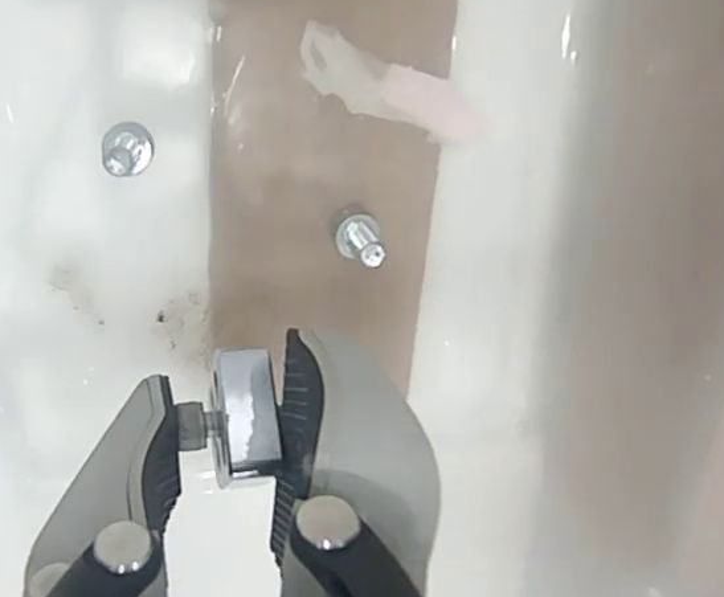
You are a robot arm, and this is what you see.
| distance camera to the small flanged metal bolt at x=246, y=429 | 12.0 cm |
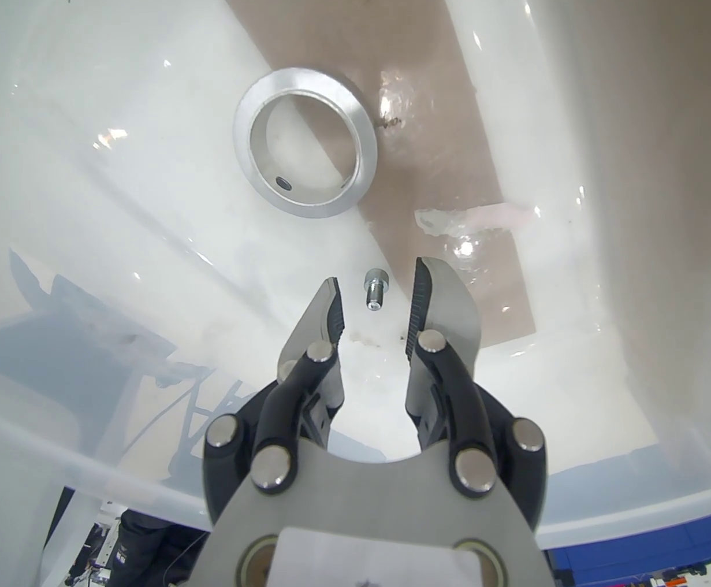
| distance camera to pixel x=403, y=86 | 9.1 cm |
